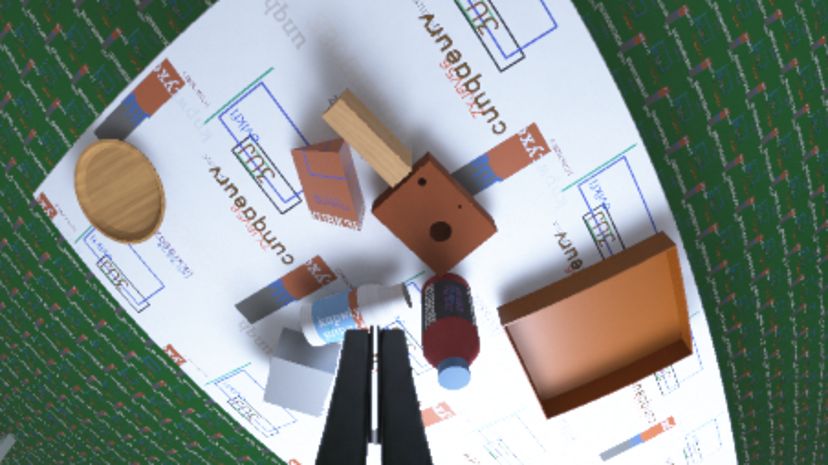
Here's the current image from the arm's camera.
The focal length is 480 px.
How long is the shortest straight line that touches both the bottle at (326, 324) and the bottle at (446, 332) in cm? 0.9 cm.
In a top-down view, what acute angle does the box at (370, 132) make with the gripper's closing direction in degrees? 45°.
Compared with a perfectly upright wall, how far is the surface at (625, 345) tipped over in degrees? 90°.
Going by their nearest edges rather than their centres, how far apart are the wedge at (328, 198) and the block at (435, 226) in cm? 0.9 cm.
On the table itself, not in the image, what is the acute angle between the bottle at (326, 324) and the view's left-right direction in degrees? 22°.
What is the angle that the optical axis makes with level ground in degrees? 64°.
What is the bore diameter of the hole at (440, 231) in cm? 2.3 cm.
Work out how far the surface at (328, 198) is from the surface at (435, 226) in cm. 11.4 cm.
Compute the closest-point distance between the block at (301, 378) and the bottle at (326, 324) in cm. 1.7 cm.
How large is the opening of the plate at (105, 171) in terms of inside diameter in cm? 12.3 cm.
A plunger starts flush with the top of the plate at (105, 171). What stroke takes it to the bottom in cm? 0.8 cm.
